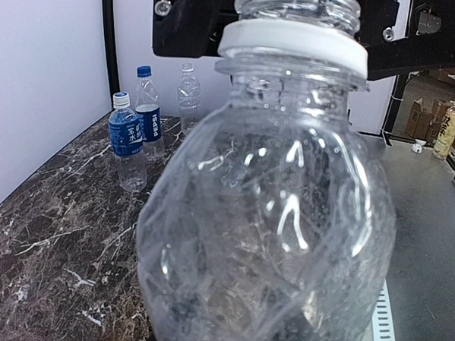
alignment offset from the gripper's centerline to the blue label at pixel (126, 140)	192 millimeters to the left, 66 millimeters down
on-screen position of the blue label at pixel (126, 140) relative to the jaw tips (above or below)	above
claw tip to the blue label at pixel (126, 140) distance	422 millimeters
